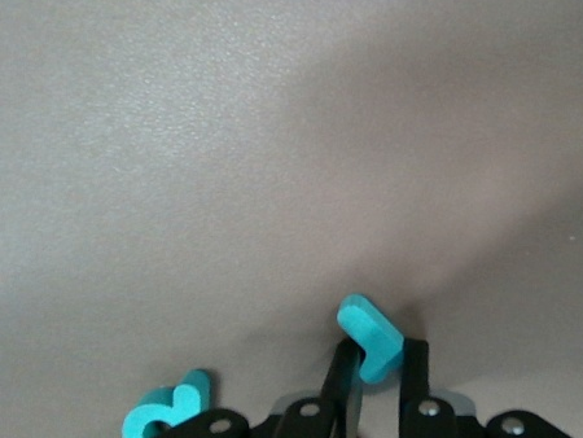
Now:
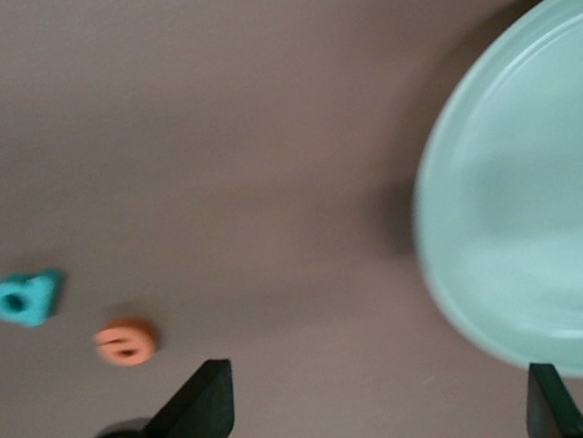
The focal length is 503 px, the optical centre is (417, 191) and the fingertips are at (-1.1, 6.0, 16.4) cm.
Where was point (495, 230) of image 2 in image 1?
out of view
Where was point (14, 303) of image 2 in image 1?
[161, 426]
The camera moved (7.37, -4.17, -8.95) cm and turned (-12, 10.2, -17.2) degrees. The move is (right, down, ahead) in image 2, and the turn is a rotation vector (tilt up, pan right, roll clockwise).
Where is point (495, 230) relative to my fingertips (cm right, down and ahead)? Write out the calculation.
Match in image 1: out of view, so can't triangulate
Depth: about 23.7 cm
Right of the camera = (x - centre x) * depth / focal length = (495 - 417) * 23.7 / 503 = 3.7 cm
Down from the camera = (y - centre y) * depth / focal length = (230 - 191) * 23.7 / 503 = 1.8 cm
From the fingertips = (right, down, depth) - fingertips = (3.7, 1.8, 23.7) - (-1.1, 6.0, 16.4) = (4.8, -4.2, 7.3) cm
If I closed now, would that point be between the fingertips? no
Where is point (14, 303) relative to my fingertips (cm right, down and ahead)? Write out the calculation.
Match in image 1: (161, 426)
Lens distortion: small
Corrected for the turn = (161, 426) rotated by (12, -10.2, 17.2) degrees = (8, 227)
Disparity in y = 227 - 303 = -76 px
Pixels from centre = 227 - 191 = 36 px
Depth = (focal length * move down - pixels from centre * move ahead) / disparity = (503 * (-4.17) - 36 * (-8.95)) / (-76) = (-2097.51 - (-322.2)) / (-76) = -1775.31 / (-76) = 23.4 cm
Right of the camera: about -19.0 cm
Down from the camera: about 5.3 cm
From the fingertips = (right, down, depth) - fingertips = (-19.0, 5.3, 23.4) - (-1.1, 6.0, 16.4) = (-17.9, -0.7, 7.0) cm
If I closed now, would that point be between the fingertips? no
